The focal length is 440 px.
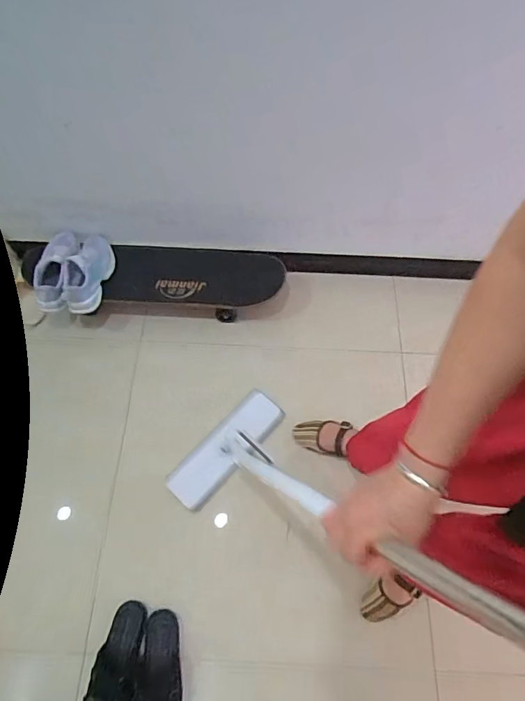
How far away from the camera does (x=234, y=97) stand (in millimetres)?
793

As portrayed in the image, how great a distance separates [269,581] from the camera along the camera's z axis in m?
1.083

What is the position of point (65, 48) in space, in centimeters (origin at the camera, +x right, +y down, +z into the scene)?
(-32.7, -49.9, 72.4)

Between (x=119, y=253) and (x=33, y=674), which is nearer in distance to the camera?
(x=33, y=674)

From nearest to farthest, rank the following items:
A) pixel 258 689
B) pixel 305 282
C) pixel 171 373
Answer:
pixel 258 689 → pixel 171 373 → pixel 305 282

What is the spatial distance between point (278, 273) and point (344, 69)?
0.735 meters

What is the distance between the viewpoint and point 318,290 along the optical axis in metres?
1.395

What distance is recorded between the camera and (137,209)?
3.872 ft

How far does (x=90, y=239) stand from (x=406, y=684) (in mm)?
1404

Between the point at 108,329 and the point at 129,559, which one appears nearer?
the point at 129,559

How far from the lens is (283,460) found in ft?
3.801

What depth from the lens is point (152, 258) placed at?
132.2 cm

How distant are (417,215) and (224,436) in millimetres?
792

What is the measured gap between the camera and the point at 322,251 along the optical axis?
1.346 meters

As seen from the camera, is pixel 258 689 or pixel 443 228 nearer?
pixel 258 689

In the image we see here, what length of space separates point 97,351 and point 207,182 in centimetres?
61.3

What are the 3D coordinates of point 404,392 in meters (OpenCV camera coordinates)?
(0.398, 0.118, 1.224)

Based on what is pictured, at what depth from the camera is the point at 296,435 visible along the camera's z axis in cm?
118.6

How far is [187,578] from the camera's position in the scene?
3.476 ft

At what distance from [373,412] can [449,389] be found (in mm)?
856

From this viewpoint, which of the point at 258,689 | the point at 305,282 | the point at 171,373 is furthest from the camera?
the point at 305,282

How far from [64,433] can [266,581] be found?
711mm

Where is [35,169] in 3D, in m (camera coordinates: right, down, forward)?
(-0.553, -0.441, 1.068)
